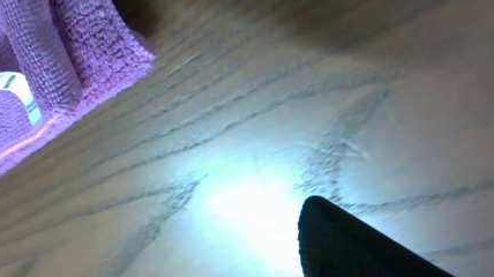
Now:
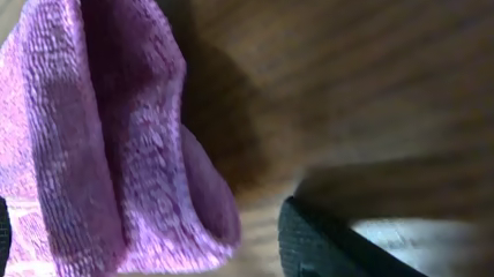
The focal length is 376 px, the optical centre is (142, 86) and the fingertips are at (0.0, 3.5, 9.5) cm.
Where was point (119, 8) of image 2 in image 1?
out of view
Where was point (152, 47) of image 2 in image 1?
out of view
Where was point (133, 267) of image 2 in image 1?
[87, 99]
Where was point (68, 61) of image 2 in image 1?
out of view
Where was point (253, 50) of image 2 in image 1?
out of view
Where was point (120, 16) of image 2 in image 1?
out of view
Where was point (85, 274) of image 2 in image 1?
[66, 97]
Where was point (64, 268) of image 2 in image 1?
[50, 96]
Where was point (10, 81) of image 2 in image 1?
out of view
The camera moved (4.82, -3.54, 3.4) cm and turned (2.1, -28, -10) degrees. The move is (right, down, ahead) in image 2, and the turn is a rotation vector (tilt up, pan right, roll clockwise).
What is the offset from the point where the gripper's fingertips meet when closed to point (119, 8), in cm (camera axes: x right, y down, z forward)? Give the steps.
Match in image 1: out of view, so can't triangulate
Depth: about 10.8 cm
Right of the camera = (x - centre x) * depth / focal length = (119 - 142) * 10.8 / 376 = -0.7 cm
Down from the camera = (y - centre y) * depth / focal length = (8 - 86) * 10.8 / 376 = -2.2 cm
From the fingertips = (right, down, depth) - fingertips = (-0.7, -2.2, 10.8) - (0.0, 3.5, 9.5) = (-0.7, -5.7, 1.3) cm
Would the fingertips close on that exact spot? no
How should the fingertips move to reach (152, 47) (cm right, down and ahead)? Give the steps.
Match in image 1: out of view, so can't triangulate
Depth: about 10.6 cm
Right of the camera = (x - centre x) * depth / focal length = (152 - 142) * 10.6 / 376 = 0.3 cm
Down from the camera = (y - centre y) * depth / focal length = (47 - 86) * 10.6 / 376 = -1.1 cm
From the fingertips = (right, down, depth) - fingertips = (0.3, -1.1, 10.6) - (0.0, 3.5, 9.5) = (0.3, -4.6, 1.1) cm
Would the fingertips close on that exact spot? no
